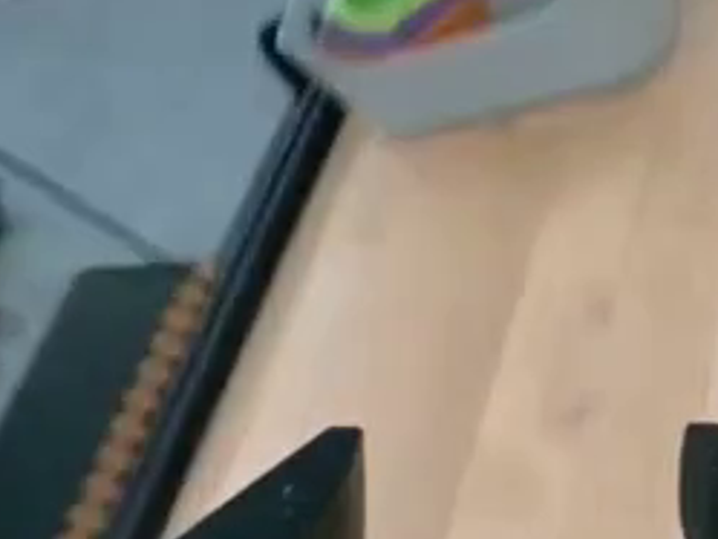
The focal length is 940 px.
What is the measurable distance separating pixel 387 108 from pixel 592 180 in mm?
128

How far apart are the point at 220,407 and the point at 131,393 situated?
148.6cm

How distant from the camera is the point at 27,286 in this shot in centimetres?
244.7

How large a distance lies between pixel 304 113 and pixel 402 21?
0.11 meters

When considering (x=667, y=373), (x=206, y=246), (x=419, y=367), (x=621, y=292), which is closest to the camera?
(x=667, y=373)

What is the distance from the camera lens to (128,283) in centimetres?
215.8

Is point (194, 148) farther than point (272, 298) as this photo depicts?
Yes

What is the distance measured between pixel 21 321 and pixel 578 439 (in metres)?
2.20

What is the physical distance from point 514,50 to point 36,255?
2242mm

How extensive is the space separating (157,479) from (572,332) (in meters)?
0.22

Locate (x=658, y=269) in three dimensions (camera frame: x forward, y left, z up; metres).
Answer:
(0.380, -0.125, 0.000)

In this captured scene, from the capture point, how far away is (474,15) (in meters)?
0.48

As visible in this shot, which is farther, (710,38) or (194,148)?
(194,148)

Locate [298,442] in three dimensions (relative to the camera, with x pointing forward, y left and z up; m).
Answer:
(0.441, 0.028, -0.082)

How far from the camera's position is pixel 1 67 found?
3.40 m

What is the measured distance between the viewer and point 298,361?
1.551 feet

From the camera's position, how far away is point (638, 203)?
406mm

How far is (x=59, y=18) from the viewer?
11.079 feet

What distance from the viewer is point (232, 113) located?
7.742 feet

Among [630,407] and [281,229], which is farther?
[281,229]

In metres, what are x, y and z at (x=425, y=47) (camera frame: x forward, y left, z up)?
(0.469, -0.034, 0.110)

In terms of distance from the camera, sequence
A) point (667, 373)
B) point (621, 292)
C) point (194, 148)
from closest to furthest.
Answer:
point (667, 373)
point (621, 292)
point (194, 148)

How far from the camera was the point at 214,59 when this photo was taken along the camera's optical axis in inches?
101.54
